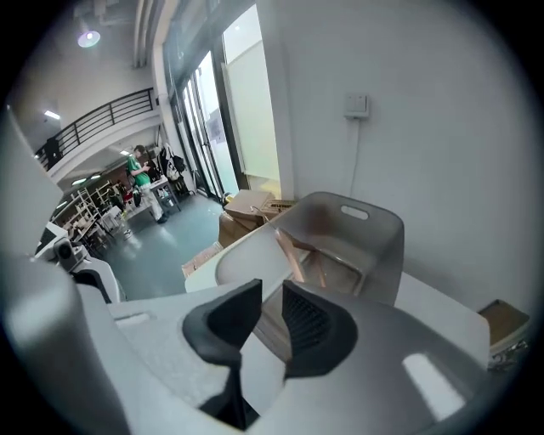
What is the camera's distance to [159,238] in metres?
1.974

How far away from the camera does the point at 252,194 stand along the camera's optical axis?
2.674ft

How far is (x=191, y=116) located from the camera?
5.859 feet

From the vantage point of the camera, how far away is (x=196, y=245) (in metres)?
1.749

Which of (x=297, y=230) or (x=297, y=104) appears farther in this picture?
(x=297, y=104)

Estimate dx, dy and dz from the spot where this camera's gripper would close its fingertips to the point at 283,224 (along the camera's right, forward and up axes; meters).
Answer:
(0.037, 0.208, 0.033)

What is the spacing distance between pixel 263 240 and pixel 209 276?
1.116 ft

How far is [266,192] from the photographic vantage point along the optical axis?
0.796m

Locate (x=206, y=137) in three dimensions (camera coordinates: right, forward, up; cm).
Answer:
(-103.8, 172.2, 127.1)

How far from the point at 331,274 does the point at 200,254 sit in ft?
2.999

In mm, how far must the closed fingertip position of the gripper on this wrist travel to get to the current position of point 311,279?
367

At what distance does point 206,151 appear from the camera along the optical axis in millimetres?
1920

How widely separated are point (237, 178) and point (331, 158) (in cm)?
137.6

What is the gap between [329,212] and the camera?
39.6 centimetres

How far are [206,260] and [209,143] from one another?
183.8 centimetres

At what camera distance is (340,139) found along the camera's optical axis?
0.416 metres

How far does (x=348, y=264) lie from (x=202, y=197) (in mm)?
3496

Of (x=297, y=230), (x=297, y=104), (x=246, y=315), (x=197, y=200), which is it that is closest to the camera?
(x=246, y=315)

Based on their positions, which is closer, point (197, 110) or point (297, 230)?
point (297, 230)

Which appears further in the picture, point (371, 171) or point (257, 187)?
point (257, 187)

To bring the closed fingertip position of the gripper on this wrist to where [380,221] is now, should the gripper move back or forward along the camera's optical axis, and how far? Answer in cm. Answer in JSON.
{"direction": "forward", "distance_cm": 17.3}

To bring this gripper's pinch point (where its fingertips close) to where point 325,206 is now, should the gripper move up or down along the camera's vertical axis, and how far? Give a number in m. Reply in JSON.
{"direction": "up", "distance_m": 0.088}

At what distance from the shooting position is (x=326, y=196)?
37.4 centimetres

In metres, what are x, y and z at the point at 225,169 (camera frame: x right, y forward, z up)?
(-0.711, 1.871, 0.740)

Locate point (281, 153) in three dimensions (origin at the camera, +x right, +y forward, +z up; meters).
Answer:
(0.053, 0.612, 0.324)

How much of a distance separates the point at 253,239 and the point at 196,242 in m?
1.953

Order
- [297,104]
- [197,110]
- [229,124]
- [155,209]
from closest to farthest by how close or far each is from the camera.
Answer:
[297,104] < [229,124] < [197,110] < [155,209]
